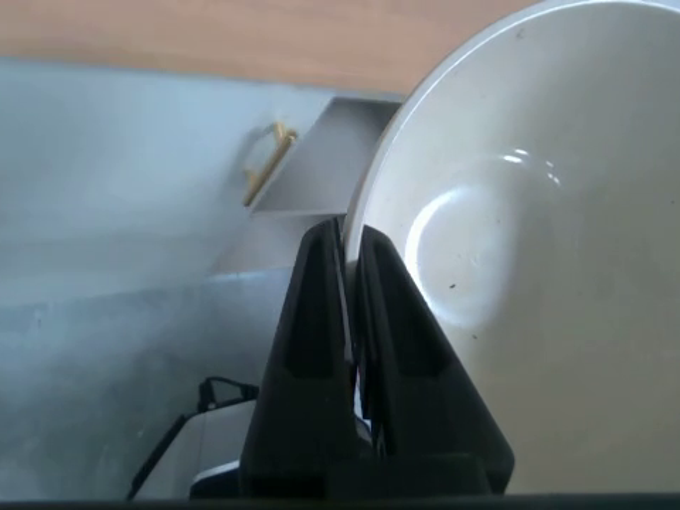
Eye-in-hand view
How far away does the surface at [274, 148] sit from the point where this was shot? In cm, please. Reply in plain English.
44.3 centimeters or so.

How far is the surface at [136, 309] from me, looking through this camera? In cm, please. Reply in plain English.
About 94.2 centimeters from the camera.

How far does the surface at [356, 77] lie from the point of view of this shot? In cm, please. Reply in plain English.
It's roughly 33.7 centimeters from the lens.

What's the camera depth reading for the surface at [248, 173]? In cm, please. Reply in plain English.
48.7 centimeters or so.

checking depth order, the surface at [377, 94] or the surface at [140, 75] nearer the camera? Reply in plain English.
The surface at [140, 75], I think.

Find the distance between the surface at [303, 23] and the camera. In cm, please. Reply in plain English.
Looks like 32.6 centimeters.

